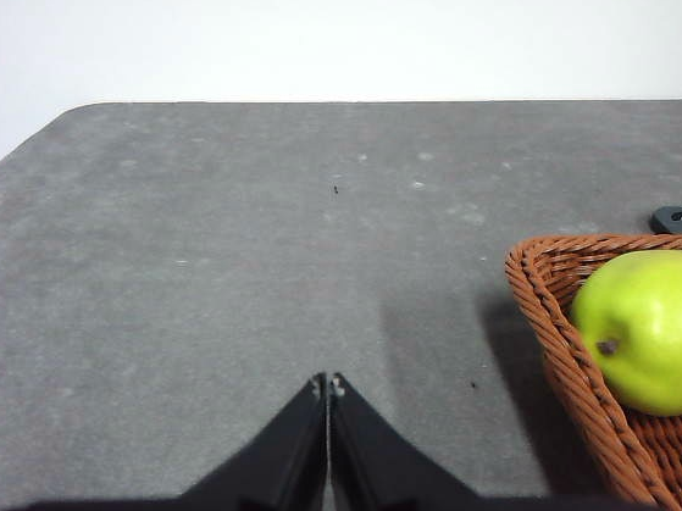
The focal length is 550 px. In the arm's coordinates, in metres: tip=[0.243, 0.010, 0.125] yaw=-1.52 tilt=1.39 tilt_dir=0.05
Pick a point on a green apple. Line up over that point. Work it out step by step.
Green apple: pixel (639, 312)
Spot straight below the gripper: below the picture
Gap right in the picture ≈ 0.127 m
Gap up in the picture ≈ 0.100 m
Picture right, in the arm's axes = (cos(yaw), sin(yaw)) = (cos(-1.52), sin(-1.52)) = (0.051, -0.999)
Picture up, in the arm's axes = (-sin(yaw), cos(yaw)) = (0.999, 0.051)
Move = gap right × picture right + gap up × picture up = 0.127 × (0.051, -0.999) + 0.100 × (0.999, 0.051) = (0.106, -0.122) m
Goal = tip + move = (0.243, 0.010) + (0.106, -0.122) = (0.349, -0.112) m
Length of the move = √(0.106² + (-0.122)²) = 0.162 m
Lined up before moving (within 0.02 m)? 0.162 ≥ 0.02, so no
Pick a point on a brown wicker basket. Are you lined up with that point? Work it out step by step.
Brown wicker basket: pixel (631, 455)
Spot straight below the gripper: below the picture
Gap right in the picture ≈ 0.102 m
Gap up in the picture ≈ 0.043 m
Picture right, in the arm's axes = (cos(yaw), sin(yaw)) = (cos(-1.52), sin(-1.52)) = (0.051, -0.999)
Picture up, in the arm's axes = (-sin(yaw), cos(yaw)) = (0.999, 0.051)
Move = gap right × picture right + gap up × picture up = 0.102 × (0.051, -0.999) + 0.043 × (0.999, 0.051) = (0.048, -0.100) m
Goal = tip + move = (0.243, 0.010) + (0.048, -0.100) = (0.291, -0.090) m
Length of the move = √(0.048² + (-0.100)²) = 0.111 m
Lined up (within 0.02 m)? 0.111 ≥ 0.02, so no
